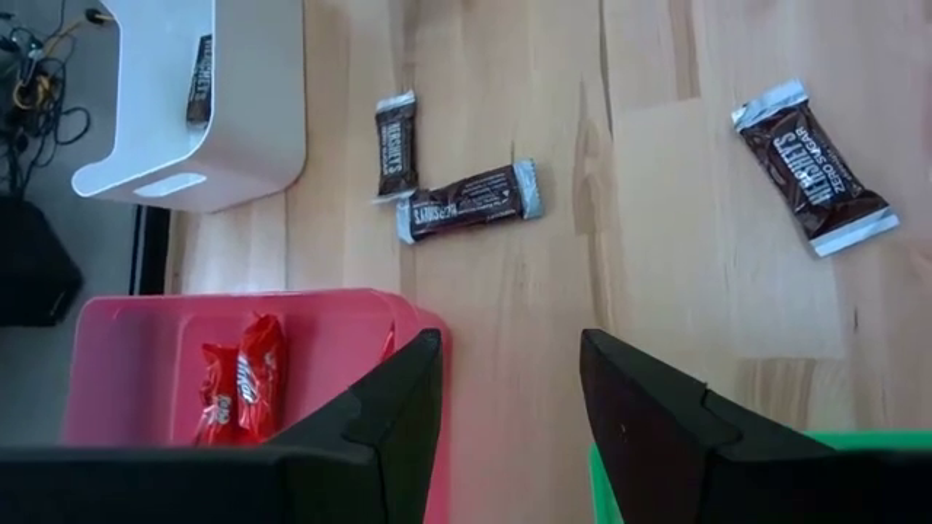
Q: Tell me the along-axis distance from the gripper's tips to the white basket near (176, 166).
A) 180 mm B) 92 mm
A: A
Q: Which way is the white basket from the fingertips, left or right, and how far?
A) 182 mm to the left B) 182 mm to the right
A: A
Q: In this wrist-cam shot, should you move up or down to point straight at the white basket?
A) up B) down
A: A
